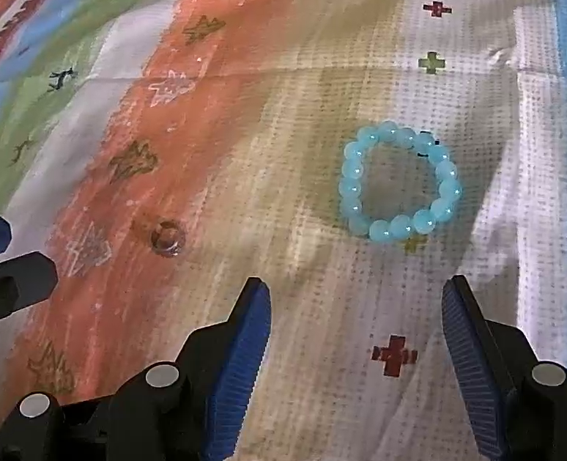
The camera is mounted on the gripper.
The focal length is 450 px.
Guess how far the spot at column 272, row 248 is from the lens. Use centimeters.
The depth is 23.6 cm.
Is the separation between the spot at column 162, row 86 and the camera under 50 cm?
yes
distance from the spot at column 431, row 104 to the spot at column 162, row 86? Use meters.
About 0.203 m apart.
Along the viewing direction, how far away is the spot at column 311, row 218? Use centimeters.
Around 23.8 cm.
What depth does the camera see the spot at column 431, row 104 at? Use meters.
Around 0.244 m.
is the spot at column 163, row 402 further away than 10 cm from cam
no
